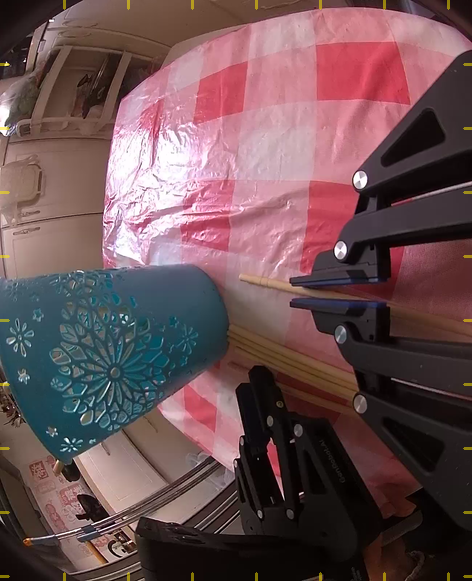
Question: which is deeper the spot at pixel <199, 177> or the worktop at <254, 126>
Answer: spot at pixel <199, 177>

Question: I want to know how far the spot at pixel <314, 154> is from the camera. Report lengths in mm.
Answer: 105

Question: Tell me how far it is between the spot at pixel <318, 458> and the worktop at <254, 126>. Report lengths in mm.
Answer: 194

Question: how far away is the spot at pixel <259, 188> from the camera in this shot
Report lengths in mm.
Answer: 133

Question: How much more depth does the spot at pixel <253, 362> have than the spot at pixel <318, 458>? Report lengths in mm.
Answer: 97

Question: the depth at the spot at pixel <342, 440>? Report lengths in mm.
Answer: 130

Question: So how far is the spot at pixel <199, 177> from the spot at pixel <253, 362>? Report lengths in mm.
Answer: 156

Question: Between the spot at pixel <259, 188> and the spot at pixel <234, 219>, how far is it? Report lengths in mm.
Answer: 29

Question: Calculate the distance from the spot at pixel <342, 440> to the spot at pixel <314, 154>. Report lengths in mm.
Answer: 197

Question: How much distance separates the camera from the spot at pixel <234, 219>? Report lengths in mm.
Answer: 151

